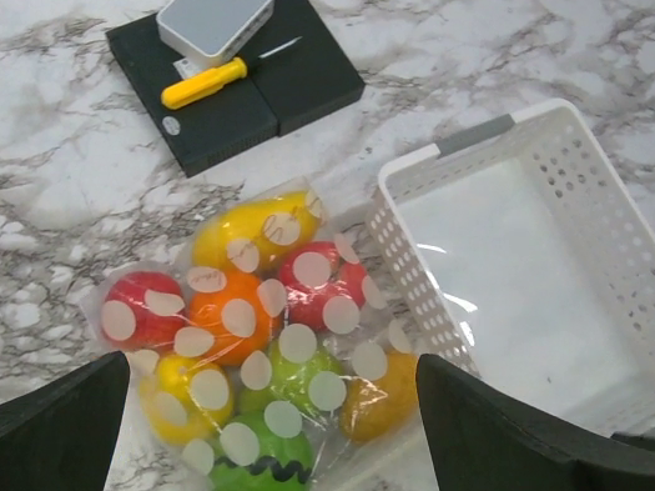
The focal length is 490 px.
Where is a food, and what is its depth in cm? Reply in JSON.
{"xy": [187, 396], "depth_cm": 33.6}
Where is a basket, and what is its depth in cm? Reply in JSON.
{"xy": [534, 276], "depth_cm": 48.5}
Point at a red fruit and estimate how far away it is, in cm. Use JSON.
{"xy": [144, 305], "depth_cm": 35.1}
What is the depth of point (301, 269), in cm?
38.2
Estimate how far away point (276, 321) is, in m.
0.375
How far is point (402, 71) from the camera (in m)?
0.525
